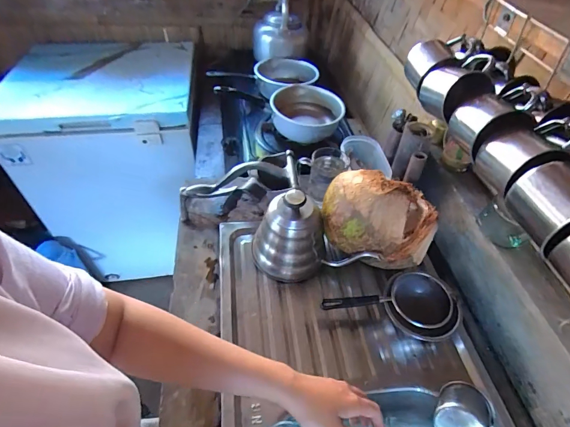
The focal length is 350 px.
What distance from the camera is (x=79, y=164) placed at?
1107 mm

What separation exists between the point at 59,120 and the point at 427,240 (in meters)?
1.06

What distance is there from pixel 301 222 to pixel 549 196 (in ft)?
1.11

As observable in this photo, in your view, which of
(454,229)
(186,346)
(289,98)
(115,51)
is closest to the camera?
(186,346)

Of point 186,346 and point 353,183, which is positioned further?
point 353,183

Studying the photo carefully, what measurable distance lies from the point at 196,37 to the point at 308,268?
1327 millimetres

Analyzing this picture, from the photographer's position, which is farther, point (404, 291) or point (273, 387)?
point (404, 291)

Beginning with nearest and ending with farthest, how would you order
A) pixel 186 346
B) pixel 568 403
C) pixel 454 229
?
1. pixel 186 346
2. pixel 568 403
3. pixel 454 229

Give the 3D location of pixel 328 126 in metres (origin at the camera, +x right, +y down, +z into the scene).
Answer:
(0.111, -0.221, 0.874)

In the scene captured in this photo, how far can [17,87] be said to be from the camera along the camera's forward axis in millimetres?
1095

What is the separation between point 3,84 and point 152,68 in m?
0.43

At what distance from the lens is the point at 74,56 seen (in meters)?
1.36

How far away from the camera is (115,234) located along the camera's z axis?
4.131 feet

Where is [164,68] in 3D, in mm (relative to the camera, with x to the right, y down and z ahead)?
(-420, -507, 1217)

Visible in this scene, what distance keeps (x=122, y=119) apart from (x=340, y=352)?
895mm

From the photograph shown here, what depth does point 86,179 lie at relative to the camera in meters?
1.14

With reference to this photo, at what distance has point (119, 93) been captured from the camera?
3.659 feet

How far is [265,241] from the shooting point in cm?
62.0

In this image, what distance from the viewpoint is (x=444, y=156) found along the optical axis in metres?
0.69

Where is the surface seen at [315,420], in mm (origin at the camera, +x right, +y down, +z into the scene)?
(34, 229, 387)

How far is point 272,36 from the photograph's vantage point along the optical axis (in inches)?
44.31

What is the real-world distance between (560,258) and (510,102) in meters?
0.20

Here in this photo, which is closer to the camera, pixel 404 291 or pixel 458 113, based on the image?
pixel 458 113
